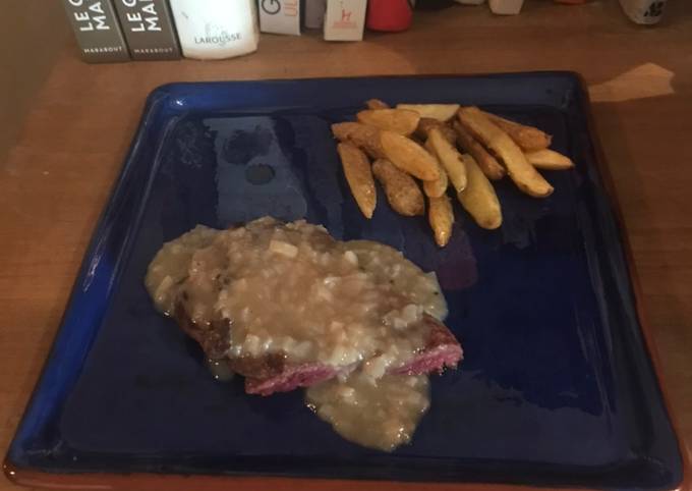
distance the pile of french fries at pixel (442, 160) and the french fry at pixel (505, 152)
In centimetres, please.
3.3 centimetres
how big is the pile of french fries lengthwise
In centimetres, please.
12.2 centimetres
